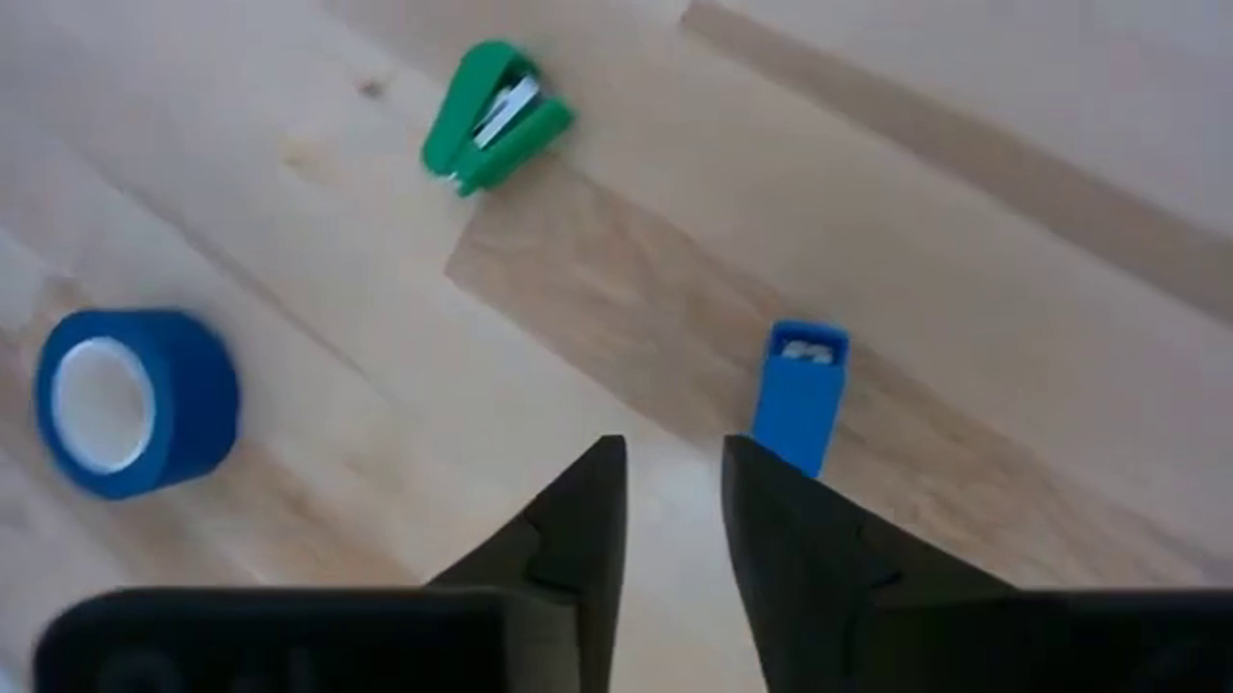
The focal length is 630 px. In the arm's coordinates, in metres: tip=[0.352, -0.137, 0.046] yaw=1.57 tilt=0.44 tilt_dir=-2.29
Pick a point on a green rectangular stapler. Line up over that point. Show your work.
Green rectangular stapler: pixel (503, 118)
Spot straight below the gripper: (734, 412)
Error right in the picture ≈ -0.058 m
Error up in the picture ≈ 0.077 m
Picture right, in the arm's axes = (cos(yaw), sin(yaw)) = (cos(1.57), sin(1.57)) = (0.001, 1.000)
Picture up, in the arm's axes = (-sin(yaw), cos(yaw)) = (-1.000, 0.001)
Move = error right * picture right + error up * picture up = -0.058 * (0.001, 1.000) + 0.077 * (-1.000, 0.001) = (-0.077, -0.058) m
New position = tip + move = (0.352, -0.137) + (-0.077, -0.058) = (0.275, -0.195) m
Distance to move = sqrt((-0.077)^2 + (-0.058)^2) = 0.096 m
Already lined up (within 0.02 m)? 0.096 >= 0.02, so no
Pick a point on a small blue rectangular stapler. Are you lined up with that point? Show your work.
Small blue rectangular stapler: pixel (806, 345)
Spot straight below the gripper: (734, 412)
Error right in the picture ≈ 0.019 m
Error up in the picture ≈ 0.019 m
Picture right, in the arm's axes = (cos(yaw), sin(yaw)) = (cos(1.57), sin(1.57)) = (0.001, 1.000)
Picture up, in the arm's axes = (-sin(yaw), cos(yaw)) = (-1.000, 0.001)
Move = error right * picture right + error up * picture up = 0.019 * (0.001, 1.000) + 0.019 * (-1.000, 0.001) = (-0.019, 0.019) m
New position = tip + move = (0.352, -0.137) + (-0.019, 0.019) = (0.333, -0.118) m
Distance to move = sqrt((-0.019)^2 + 0.019^2) = 0.027 m
Lined up (within 0.02 m)? 0.027 >= 0.02, so no
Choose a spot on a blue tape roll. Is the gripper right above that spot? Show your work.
Blue tape roll: pixel (135, 364)
Spot straight below the gripper: (734, 412)
Error right in the picture ≈ -0.179 m
Error up in the picture ≈ 0.011 m
Picture right, in the arm's axes = (cos(yaw), sin(yaw)) = (cos(1.57), sin(1.57)) = (0.001, 1.000)
Picture up, in the arm's axes = (-sin(yaw), cos(yaw)) = (-1.000, 0.001)
Move = error right * picture right + error up * picture up = -0.179 * (0.001, 1.000) + 0.011 * (-1.000, 0.001) = (-0.011, -0.179) m
New position = tip + move = (0.352, -0.137) + (-0.011, -0.179) = (0.341, -0.316) m
Distance to move = sqrt((-0.011)^2 + (-0.179)^2) = 0.179 m
Lined up (within 0.02 m)? 0.179 >= 0.02, so no
